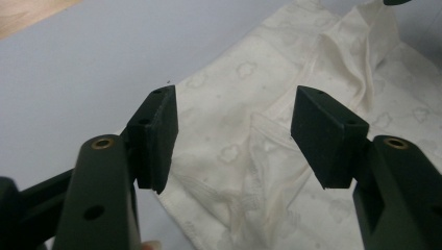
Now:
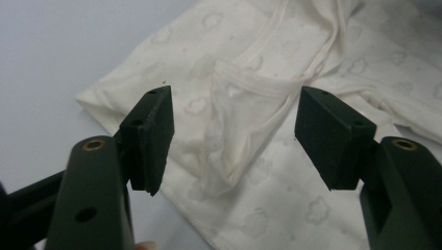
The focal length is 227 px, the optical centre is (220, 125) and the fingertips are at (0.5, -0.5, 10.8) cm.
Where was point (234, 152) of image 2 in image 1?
[267, 206]
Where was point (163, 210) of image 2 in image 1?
out of view
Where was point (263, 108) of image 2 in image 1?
[295, 163]
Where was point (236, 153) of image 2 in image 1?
[268, 207]
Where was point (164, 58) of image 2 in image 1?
[198, 103]
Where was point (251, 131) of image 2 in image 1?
[285, 187]
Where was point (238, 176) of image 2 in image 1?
[269, 230]
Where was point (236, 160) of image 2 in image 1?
[268, 215]
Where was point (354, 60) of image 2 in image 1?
[379, 115]
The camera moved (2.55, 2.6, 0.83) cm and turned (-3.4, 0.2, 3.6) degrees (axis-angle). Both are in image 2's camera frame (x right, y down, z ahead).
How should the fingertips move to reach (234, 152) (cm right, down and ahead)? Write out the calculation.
Match in image 1: (267, 206)
Lens distortion: small
Corrected for the turn = (267, 206) rotated by (3.4, -0.2, -3.6) degrees = (270, 188)
Shift in x = 270 - 234 = 36 px
Pixels from centre = 270 - 220 = 50 px
Depth = (focal length × move right - pixels from centre × move ahead) / shift = (227 × 2.55 - 50 × 0.83) / 36 = (578.85 - 41.5) / 36 = 537.35 / 36 = 14.9 cm
Right of the camera = (x - centre x) × depth / focal length = (234 - 220) × 14.9 / 227 = 0.9 cm
Down from the camera = (y - centre y) × depth / focal length = (152 - 125) × 14.9 / 227 = 1.8 cm
Offset = (right, down, depth) - fingertips = (0.9, 1.8, 14.9) - (0.5, -0.5, 10.8) = (0.4, 2.3, 4.1) cm
Is that point where the fingertips would close? no
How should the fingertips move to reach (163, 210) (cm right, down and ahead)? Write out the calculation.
Match in image 1: out of view, so can't triangulate
Depth by eye ≈ 14.4 cm
Right of the camera = (x - centre x) × depth / focal length = (163 - 220) × 14.4 / 227 = -3.6 cm
Down from the camera = (y - centre y) × depth / focal length = (210 - 125) × 14.4 / 227 = 5.4 cm
Offset = (right, down, depth) - fingertips = (-3.6, 5.4, 14.4) - (0.5, -0.5, 10.8) = (-4.1, 5.9, 3.6) cm
Is that point where the fingertips would close? no
